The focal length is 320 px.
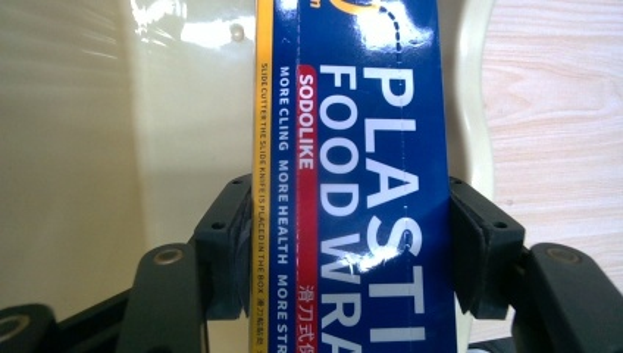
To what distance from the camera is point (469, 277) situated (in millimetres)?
77

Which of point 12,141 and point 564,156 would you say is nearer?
point 12,141

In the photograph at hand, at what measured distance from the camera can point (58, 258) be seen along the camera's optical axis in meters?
0.141

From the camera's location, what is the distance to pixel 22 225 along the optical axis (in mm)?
123

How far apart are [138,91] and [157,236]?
103mm

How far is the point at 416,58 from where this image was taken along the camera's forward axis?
8.7cm

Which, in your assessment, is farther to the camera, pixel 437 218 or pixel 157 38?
pixel 157 38

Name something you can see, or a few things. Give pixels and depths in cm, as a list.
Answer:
- bin wall (147, 147): 21.7 cm
- box (368, 147): 8.4 cm

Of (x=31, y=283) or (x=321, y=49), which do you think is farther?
(x=31, y=283)

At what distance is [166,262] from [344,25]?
7.4 cm

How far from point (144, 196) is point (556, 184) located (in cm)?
34.8

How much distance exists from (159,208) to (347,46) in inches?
7.70

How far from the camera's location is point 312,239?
3.18 inches

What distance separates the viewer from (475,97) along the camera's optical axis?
0.328 feet

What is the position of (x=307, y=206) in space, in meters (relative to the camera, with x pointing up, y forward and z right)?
(-0.008, 0.082, -0.001)

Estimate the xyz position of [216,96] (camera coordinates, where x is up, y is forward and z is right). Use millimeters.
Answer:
(55, 218, -65)

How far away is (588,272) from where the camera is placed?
0.061 meters

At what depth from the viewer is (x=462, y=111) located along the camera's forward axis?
3.92 inches
